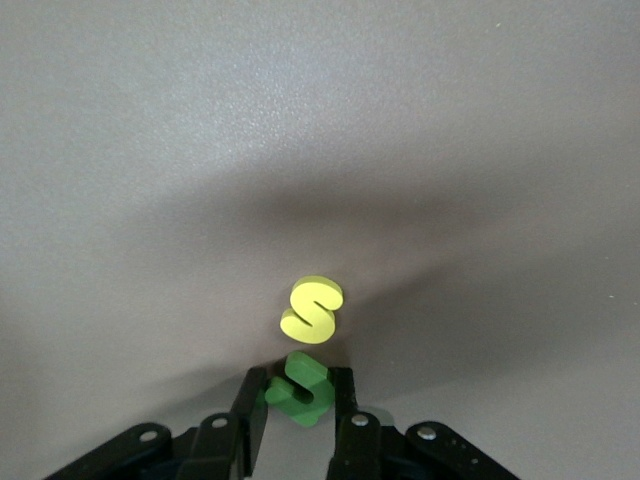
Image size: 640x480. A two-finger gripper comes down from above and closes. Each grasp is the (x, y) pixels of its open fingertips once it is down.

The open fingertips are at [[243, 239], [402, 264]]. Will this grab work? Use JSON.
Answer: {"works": false, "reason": "misses"}

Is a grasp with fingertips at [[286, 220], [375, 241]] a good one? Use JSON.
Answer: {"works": false, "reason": "misses"}

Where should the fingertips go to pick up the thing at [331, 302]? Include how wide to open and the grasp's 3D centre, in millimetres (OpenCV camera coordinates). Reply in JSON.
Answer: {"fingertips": [[258, 295], [363, 320]], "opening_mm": 42, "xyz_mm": [-5, 24, 148]}

